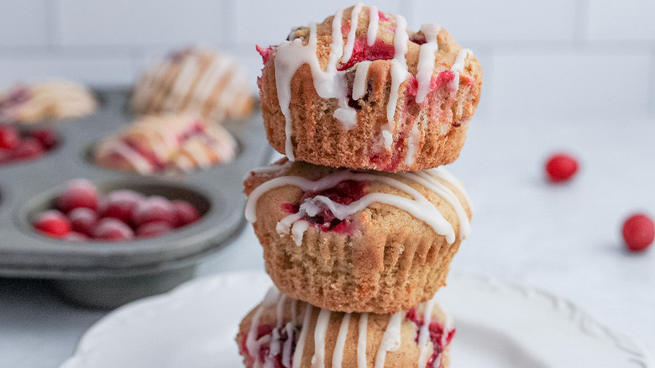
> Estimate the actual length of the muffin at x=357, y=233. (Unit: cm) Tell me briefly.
6.8 centimeters or so.
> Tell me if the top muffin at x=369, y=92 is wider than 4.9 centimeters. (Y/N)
Y.
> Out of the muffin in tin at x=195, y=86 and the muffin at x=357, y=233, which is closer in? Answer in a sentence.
That's the muffin.
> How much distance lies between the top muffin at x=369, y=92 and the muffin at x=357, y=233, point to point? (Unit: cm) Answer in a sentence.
It comes to 4.4 centimeters.
